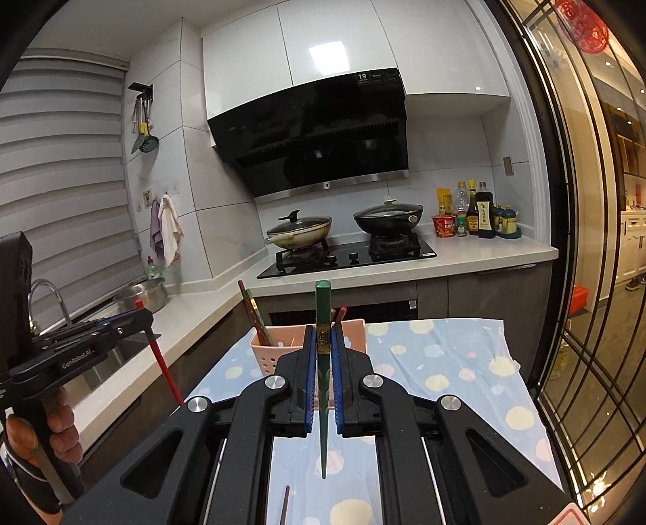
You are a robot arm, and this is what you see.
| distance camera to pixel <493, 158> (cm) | 107.9 |
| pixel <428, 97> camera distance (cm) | 82.3 |
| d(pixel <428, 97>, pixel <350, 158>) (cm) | 51.2 |
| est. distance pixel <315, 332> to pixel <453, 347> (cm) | 48.4 |
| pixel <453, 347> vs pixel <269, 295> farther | pixel <269, 295> |
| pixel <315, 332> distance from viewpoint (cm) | 11.5 |
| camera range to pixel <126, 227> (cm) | 98.1 |
